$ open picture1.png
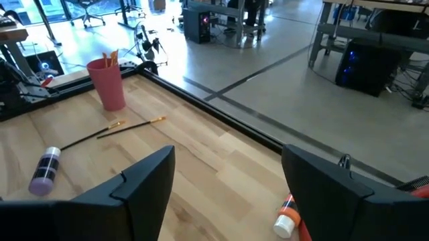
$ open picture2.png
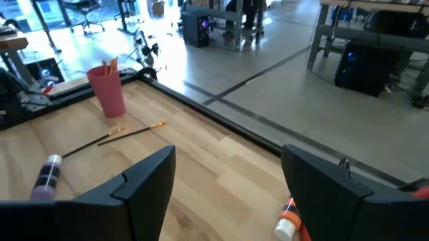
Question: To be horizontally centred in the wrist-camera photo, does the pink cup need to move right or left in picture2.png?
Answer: Right.

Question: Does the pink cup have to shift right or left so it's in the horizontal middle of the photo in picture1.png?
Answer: Right.

